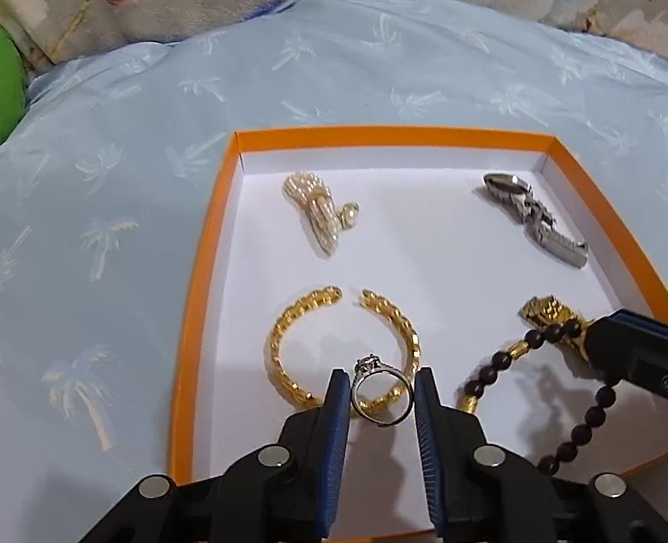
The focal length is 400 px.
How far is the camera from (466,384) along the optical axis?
0.492 ft

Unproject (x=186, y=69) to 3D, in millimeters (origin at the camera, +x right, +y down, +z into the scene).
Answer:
(-139, -183, 315)

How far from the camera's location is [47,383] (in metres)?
0.148

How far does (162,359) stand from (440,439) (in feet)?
0.411

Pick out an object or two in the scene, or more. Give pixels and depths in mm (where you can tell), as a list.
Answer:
- orange tray [205,270]: 160 mm
- gold bangle [290,368]
- silver watch band [537,218]
- silver ring [379,392]
- light blue bedspread [56,309]: 176 mm

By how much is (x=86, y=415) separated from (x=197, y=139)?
19.5 centimetres

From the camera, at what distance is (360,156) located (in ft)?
0.772

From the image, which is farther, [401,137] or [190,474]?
[401,137]

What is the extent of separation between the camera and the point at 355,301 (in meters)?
0.179

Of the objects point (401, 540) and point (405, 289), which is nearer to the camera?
point (401, 540)

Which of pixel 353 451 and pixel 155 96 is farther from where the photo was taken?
pixel 155 96

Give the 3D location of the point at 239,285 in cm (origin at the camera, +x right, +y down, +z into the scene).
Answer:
(-4.5, 0.7, 18.4)

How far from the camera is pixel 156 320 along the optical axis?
17.3 centimetres

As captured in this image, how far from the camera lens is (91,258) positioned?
199 millimetres

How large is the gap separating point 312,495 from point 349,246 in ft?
0.471

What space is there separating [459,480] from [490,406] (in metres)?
0.082

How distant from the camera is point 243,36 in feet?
1.128

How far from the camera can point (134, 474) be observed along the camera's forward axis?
126 millimetres
